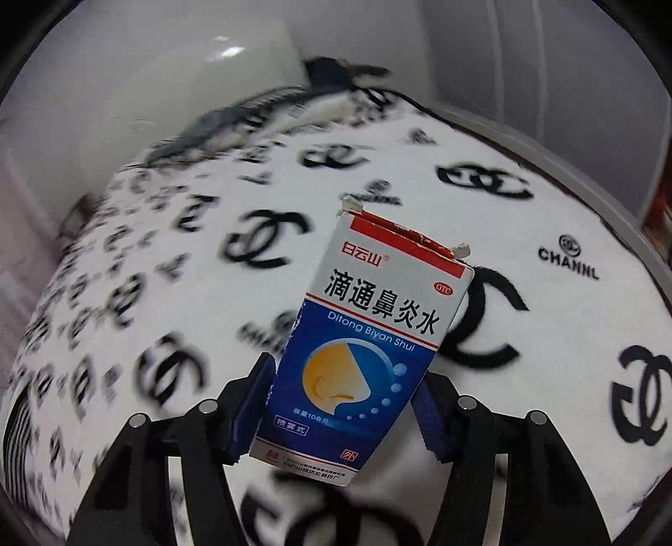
Question: Tell me how far into the scene the small cardboard medicine box sits, measured from the camera.
Answer: 3 inches from the camera.

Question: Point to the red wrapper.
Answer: This photo doesn't show any red wrapper.

